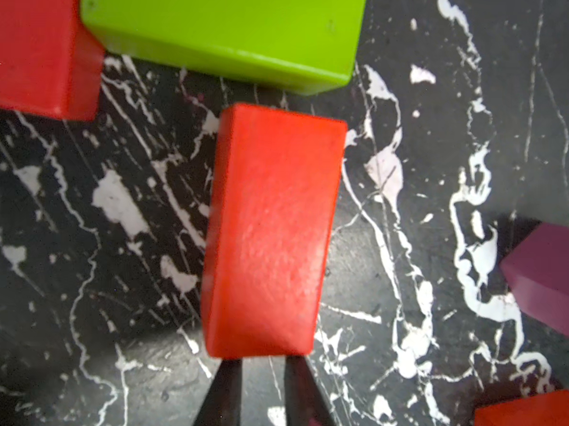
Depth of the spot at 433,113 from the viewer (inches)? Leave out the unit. 4.6
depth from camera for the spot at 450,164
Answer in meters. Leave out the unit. 0.125
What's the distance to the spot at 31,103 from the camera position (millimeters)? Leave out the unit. 57
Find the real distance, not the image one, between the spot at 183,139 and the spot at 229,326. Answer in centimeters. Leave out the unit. 5.1
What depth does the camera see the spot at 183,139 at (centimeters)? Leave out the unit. 9.4
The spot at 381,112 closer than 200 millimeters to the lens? yes
